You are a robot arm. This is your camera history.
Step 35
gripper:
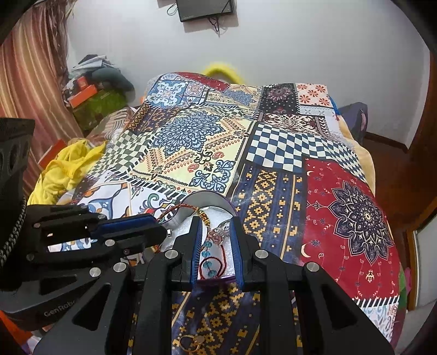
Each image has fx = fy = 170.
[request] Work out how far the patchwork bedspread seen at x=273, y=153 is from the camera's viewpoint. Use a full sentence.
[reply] In this image, the depth of the patchwork bedspread seen at x=273, y=153 is roughly 23.8 cm.
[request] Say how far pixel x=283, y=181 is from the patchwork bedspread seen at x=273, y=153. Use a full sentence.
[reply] A string stretched from pixel x=283, y=181 to the patchwork bedspread seen at x=273, y=153 would measure 5.9 cm.
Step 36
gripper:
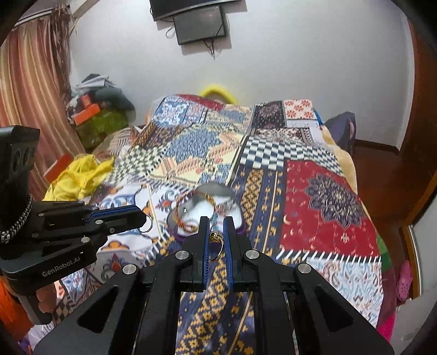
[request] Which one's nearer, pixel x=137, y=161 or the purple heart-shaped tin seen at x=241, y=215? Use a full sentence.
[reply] Checking pixel x=137, y=161 against the purple heart-shaped tin seen at x=241, y=215, the one with less depth is the purple heart-shaped tin seen at x=241, y=215.
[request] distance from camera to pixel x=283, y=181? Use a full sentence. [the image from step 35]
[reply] Pixel x=283, y=181 lies at roughly 19.7 cm from the camera.
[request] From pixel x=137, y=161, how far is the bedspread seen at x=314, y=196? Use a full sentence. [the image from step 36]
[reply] The estimated distance from the bedspread seen at x=314, y=196 to pixel x=137, y=161 is 42.7 cm.
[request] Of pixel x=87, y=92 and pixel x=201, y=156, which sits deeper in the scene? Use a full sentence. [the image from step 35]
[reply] Seen from the camera, of pixel x=87, y=92 and pixel x=201, y=156 the further one is pixel x=87, y=92.
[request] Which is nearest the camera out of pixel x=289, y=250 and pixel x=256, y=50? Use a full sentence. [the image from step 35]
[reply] Pixel x=289, y=250 and pixel x=256, y=50 differ in depth, and the closer of them is pixel x=289, y=250.
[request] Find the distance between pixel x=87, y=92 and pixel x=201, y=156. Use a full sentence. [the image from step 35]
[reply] The distance of pixel x=87, y=92 from pixel x=201, y=156 is about 151.5 cm.
